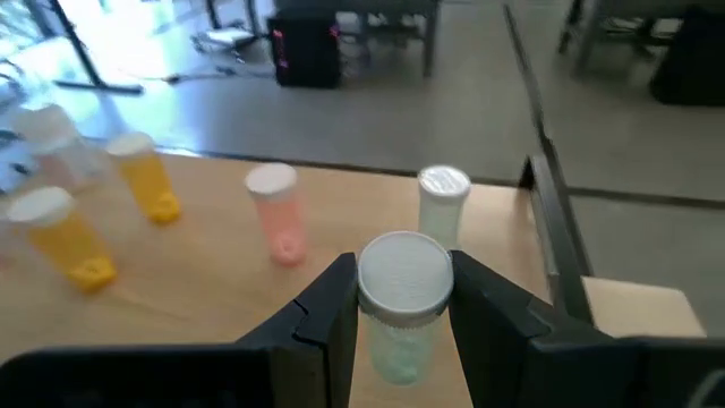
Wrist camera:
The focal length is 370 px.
(1) In the camera image, which way does the gripper travel when it goes straight from the pink bottle at [273, 177] over to the white cap at [403, 262]: left or right?
(A) right (B) left
Solution: A
(2) Picture this frame reflected across its vertical center line. On which side of the white cap at [403, 262], left or right, does the pink bottle at [273, 177] land?
(A) right (B) left
Solution: A
(3) Which of the pink bottle at [273, 177] or the white cap at [403, 262] sits with a smaller gap to the image's upper border?
(A) the pink bottle (B) the white cap
Solution: A
(4) If a torch held at the camera lights two identical objects, which ends up lit more weakly, the pink bottle at [273, 177] or the white cap at [403, 262]?
(A) the pink bottle (B) the white cap
Solution: A
